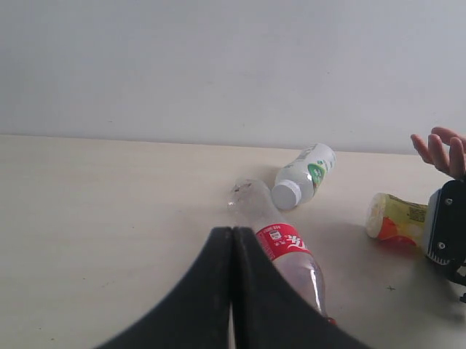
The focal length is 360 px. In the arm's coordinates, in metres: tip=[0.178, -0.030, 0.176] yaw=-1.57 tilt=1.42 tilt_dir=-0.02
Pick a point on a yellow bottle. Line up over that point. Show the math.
Yellow bottle: pixel (397, 217)
Going straight down, the gripper lands: below the picture
Gap right in the picture ≈ 0.239 m
Gap up in the picture ≈ 0.280 m
Picture right, in the arm's axes = (cos(yaw), sin(yaw)) = (cos(-1.57), sin(-1.57)) = (0.001, -1.000)
Picture up, in the arm's axes = (-sin(yaw), cos(yaw)) = (1.000, 0.001)
Move = gap right × picture right + gap up × picture up = 0.239 × (0.001, -1.000) + 0.280 × (1.000, 0.001) = (0.280, -0.239) m
New position = tip + move = (0.178, -0.030) + (0.280, -0.239) = (0.458, -0.269) m
Length of the move = √(0.280² + (-0.239)²) = 0.368 m
Lined up to begin with (within 0.02 m)? 0.368 ≥ 0.02, so no
